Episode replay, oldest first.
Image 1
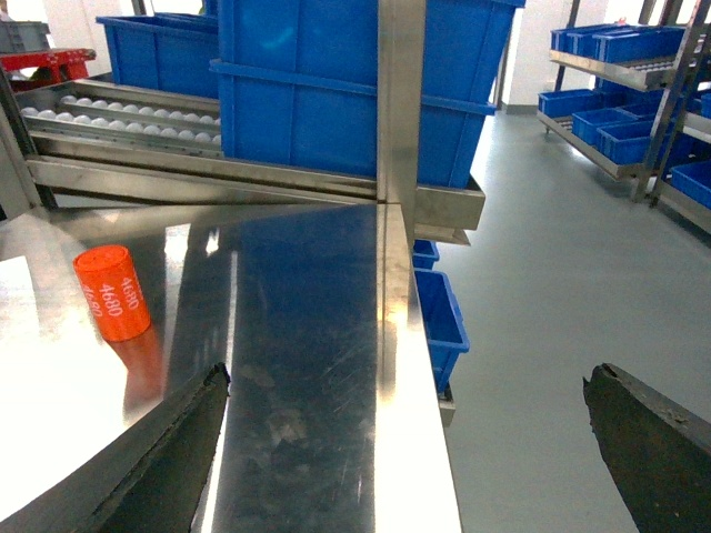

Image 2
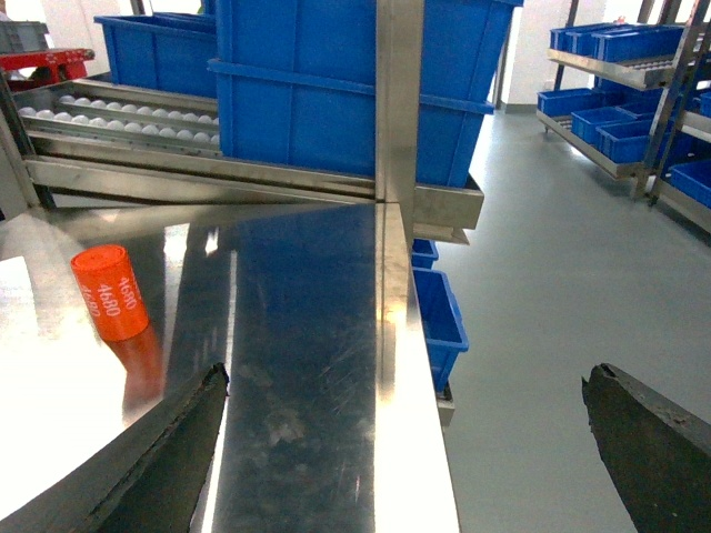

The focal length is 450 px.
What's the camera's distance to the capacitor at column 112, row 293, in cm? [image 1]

40.4

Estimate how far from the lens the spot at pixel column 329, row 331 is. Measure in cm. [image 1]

44.6

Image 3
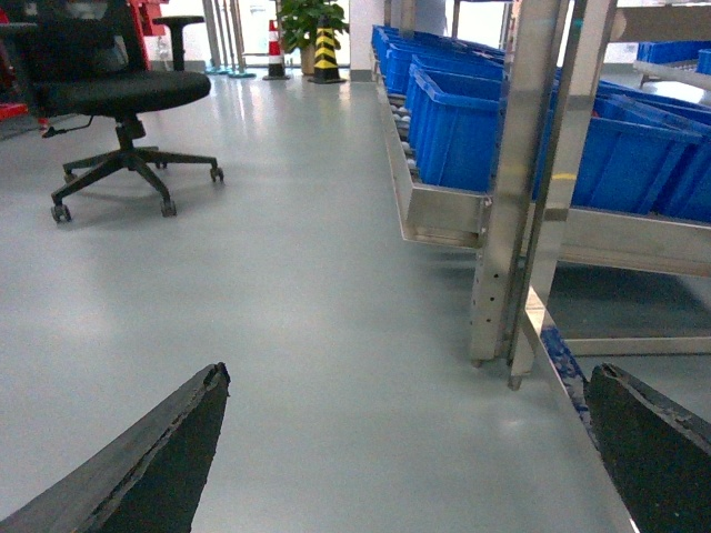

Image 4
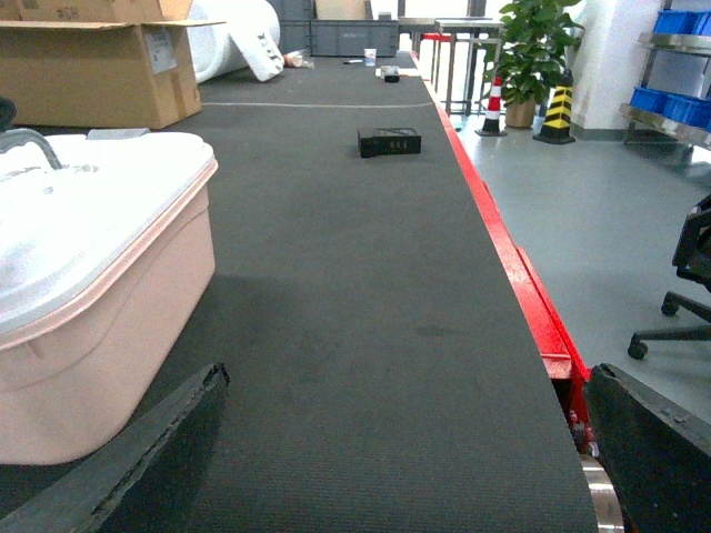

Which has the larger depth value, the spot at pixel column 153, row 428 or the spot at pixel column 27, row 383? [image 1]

spot at pixel column 27, row 383

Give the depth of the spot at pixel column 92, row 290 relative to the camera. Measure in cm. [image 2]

39.7

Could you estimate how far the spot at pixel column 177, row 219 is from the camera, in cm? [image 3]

157.7

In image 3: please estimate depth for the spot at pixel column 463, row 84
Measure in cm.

103.4

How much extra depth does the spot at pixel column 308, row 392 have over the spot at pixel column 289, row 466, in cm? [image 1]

6.2

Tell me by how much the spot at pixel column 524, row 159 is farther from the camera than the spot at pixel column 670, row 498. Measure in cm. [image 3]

61.4

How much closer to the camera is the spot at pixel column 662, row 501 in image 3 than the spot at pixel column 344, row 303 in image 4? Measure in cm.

41.3

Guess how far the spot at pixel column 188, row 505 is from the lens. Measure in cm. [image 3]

8.5

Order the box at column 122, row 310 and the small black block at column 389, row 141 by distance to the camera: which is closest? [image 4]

box

